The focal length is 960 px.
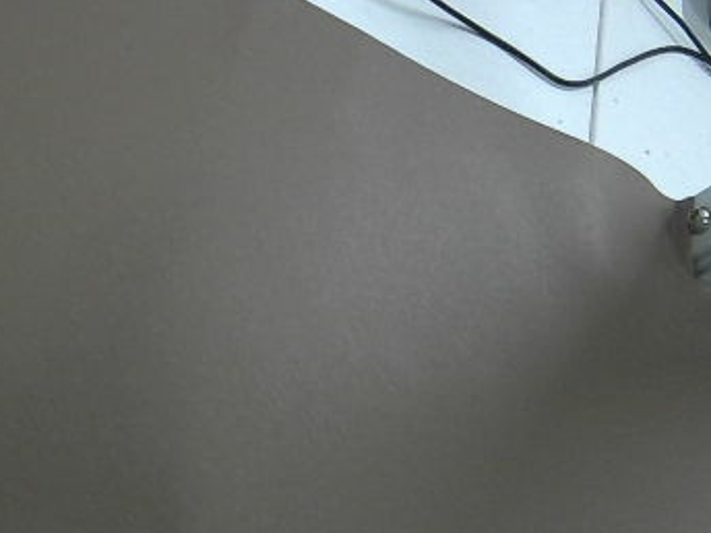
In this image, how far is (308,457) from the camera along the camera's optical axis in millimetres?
237

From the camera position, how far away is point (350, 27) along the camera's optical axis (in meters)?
0.306

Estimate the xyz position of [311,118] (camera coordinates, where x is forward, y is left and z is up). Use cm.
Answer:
(28.4, 1.3, 4.4)

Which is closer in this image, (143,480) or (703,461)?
(143,480)

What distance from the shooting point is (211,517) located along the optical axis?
0.717 feet

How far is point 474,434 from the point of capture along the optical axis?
26.5 centimetres

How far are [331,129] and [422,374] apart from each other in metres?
0.077

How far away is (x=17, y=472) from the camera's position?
0.201m

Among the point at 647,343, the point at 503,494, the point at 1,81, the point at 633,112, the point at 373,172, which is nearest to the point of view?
the point at 1,81

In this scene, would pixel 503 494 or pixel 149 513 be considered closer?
pixel 149 513

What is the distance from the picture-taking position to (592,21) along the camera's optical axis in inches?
22.05

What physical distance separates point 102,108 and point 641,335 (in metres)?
0.179

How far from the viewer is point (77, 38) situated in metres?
0.254

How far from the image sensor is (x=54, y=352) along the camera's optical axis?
0.216 metres

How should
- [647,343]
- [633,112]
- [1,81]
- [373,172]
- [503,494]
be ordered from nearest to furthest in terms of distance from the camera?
[1,81] → [503,494] → [373,172] → [647,343] → [633,112]

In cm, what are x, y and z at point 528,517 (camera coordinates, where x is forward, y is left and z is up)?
(26.2, -4.5, -6.6)

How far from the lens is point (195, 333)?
0.236m

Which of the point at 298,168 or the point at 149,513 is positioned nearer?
the point at 149,513

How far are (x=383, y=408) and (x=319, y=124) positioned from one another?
86 mm

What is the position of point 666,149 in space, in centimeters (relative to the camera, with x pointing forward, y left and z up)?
(54.0, -16.8, 6.4)

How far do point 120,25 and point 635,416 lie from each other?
0.188 meters

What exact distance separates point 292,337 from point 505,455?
67mm

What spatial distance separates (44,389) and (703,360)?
0.689ft
